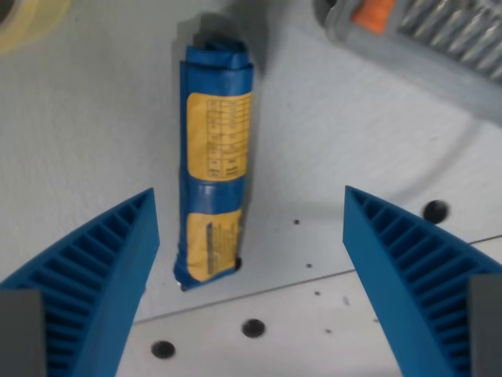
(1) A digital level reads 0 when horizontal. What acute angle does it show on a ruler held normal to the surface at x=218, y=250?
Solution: 70 degrees
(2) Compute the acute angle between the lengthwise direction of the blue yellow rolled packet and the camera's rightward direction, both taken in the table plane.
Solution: 84 degrees
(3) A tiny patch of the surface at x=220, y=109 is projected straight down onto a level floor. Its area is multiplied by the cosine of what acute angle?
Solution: 4 degrees
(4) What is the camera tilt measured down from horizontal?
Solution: 63 degrees
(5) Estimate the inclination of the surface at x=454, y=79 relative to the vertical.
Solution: 87 degrees
